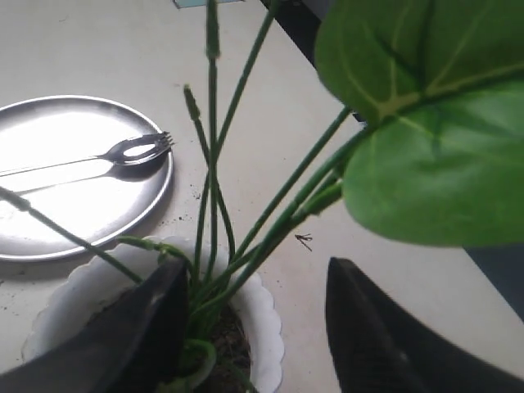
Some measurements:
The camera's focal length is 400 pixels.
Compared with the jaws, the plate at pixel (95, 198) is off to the left.
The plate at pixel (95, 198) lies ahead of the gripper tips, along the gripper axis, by 25 centimeters.
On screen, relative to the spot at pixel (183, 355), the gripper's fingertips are higher.
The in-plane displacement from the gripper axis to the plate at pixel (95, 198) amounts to 15 centimeters to the left and 8 centimeters down.
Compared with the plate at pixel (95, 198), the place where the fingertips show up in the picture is lower.
